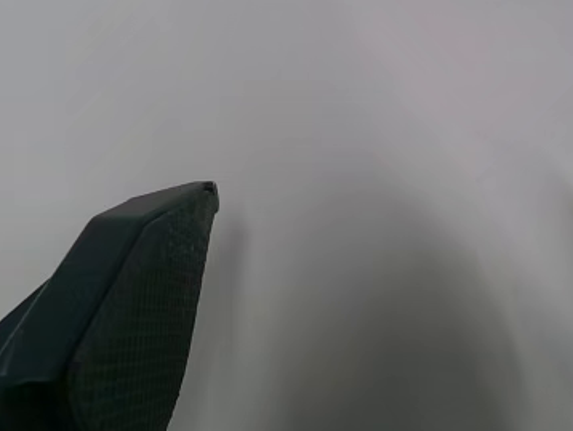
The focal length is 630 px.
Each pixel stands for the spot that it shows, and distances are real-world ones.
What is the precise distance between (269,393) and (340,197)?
4.3 cm

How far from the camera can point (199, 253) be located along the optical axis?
3.82 inches

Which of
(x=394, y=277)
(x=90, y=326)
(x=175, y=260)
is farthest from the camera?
(x=394, y=277)

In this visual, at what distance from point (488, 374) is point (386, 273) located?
26mm

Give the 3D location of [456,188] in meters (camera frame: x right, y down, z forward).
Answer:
(0.036, -0.006, 0.131)

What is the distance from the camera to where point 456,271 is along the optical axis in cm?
12.0

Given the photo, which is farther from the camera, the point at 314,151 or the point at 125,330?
the point at 314,151

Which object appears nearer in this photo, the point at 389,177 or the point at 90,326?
the point at 90,326

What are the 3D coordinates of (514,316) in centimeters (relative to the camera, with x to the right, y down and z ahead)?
(4.2, 1.9, 11.3)

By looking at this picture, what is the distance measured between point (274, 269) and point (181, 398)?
0.028m

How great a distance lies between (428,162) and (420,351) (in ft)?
0.145

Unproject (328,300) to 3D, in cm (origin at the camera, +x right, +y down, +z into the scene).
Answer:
(0.8, 1.5, 11.8)

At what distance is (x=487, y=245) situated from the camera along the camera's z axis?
12.3cm

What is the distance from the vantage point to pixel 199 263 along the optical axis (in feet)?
0.318

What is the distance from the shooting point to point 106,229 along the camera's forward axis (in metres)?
0.079

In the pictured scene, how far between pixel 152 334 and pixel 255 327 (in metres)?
0.038

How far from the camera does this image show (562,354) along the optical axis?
0.109m

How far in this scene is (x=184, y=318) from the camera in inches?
3.56

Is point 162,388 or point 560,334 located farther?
point 560,334

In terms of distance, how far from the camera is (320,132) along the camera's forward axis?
5.63 inches

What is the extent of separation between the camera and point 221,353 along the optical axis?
0.370ft

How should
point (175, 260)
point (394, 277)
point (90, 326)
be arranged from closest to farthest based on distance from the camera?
point (90, 326), point (175, 260), point (394, 277)
